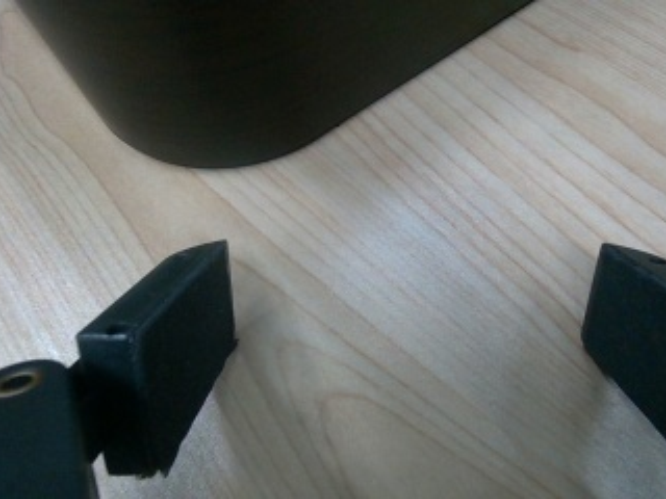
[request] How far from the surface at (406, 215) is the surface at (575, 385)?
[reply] 2 inches
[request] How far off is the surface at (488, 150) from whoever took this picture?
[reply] Approximately 5 inches.
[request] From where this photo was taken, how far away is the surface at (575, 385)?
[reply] Approximately 4 inches.
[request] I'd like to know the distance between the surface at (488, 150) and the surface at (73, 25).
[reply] roughly 4 inches
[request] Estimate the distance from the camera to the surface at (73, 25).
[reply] It's 4 inches away.
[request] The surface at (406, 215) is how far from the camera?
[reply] I'd say 5 inches.
